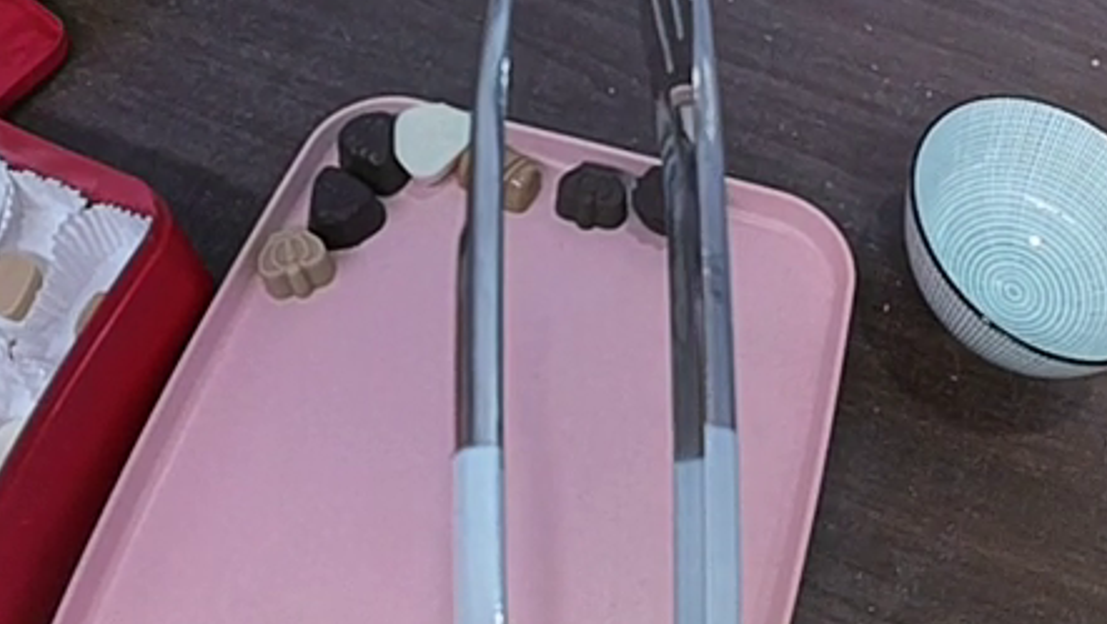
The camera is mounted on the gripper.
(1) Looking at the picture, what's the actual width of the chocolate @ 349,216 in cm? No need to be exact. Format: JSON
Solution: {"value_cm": 3}
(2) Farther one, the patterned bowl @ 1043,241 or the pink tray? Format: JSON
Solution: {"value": "patterned bowl"}
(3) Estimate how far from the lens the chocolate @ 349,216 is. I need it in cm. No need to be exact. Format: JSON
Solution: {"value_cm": 31}
